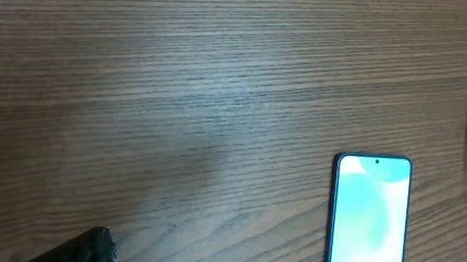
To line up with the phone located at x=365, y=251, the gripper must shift right.
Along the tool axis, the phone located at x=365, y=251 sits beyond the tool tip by 15.4 centimetres.
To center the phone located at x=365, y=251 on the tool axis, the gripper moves 6.6 centimetres to the right and 16.3 centimetres down.
